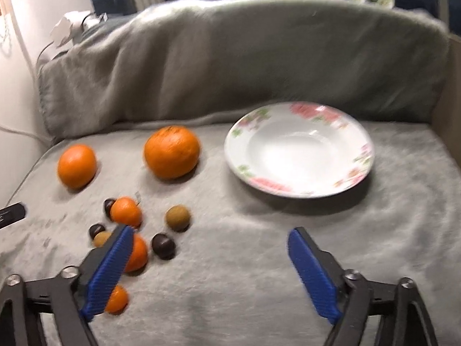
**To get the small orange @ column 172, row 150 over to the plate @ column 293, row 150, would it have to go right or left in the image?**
right

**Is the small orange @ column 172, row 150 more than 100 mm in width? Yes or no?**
no

